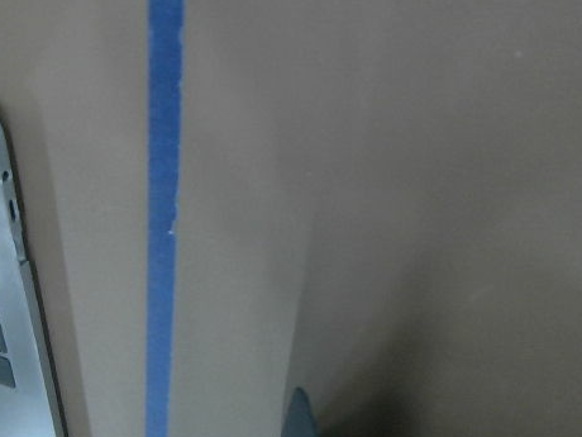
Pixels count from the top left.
> How far back from the lens is the point at column 117, row 246? Answer in a sentence.
The point at column 117, row 246 has a depth from the camera of 7.4 inches.
> How far into the scene is the point at column 209, row 75, counting from the camera? Answer in a sentence.
The point at column 209, row 75 sits 5.9 inches from the camera.
> distance the point at column 209, row 75 and the point at column 325, row 71
Answer in a sentence.
Measured point to point, the point at column 209, row 75 and the point at column 325, row 71 are 1.2 inches apart.
> Camera-to-point at column 392, row 47 range? Answer in a sentence.
Measured from the camera, the point at column 392, row 47 is 5.2 inches away.
